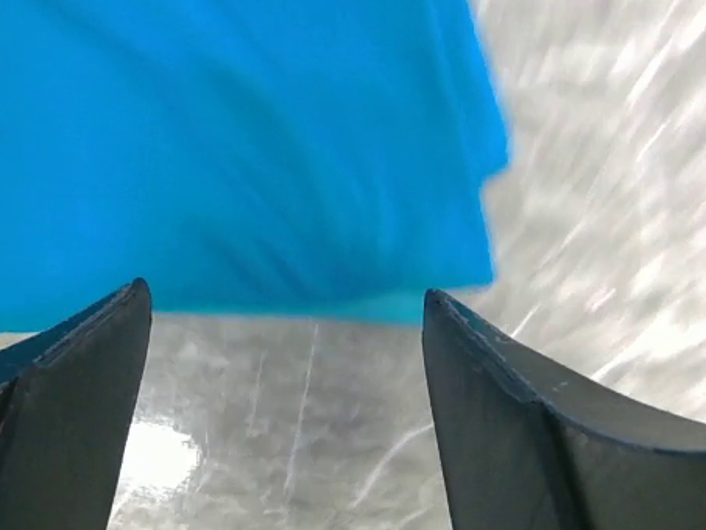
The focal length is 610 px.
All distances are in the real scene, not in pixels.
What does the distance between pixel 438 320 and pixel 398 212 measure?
0.147 m

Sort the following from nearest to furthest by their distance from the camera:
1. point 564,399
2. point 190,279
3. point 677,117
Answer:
1. point 564,399
2. point 190,279
3. point 677,117

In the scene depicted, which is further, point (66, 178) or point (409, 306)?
point (409, 306)

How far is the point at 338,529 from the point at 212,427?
0.078 meters

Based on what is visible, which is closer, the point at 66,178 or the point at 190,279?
the point at 66,178

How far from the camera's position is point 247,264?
0.886 ft

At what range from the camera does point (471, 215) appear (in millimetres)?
293

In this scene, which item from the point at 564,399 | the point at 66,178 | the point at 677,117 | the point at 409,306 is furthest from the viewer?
the point at 677,117

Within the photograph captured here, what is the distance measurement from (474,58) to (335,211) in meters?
0.094

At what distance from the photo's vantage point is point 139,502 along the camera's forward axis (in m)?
0.278

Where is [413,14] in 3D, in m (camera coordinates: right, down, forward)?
(0.027, -0.111, 0.266)

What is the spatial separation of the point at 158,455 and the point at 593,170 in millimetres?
255

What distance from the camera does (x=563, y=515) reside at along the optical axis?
0.071 meters

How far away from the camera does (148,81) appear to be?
24.9 centimetres

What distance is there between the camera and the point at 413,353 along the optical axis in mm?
302

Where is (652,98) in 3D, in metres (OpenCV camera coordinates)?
(0.157, -0.087, 0.324)

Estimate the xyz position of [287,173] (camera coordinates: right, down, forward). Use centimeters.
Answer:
(-2.9, -4.0, 26.4)

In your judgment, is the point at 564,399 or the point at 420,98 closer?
the point at 564,399

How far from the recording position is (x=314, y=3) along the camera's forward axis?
0.853 feet

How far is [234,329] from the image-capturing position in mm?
285

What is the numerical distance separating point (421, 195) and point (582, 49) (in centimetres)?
12.3

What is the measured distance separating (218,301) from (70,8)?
14.2 centimetres

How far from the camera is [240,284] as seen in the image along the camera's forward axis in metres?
0.273
